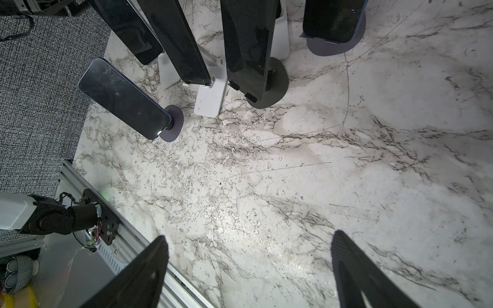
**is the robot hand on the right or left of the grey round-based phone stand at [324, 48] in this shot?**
Left.

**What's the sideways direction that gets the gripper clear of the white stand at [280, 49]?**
Left.

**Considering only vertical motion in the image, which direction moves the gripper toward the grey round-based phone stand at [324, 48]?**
Up.

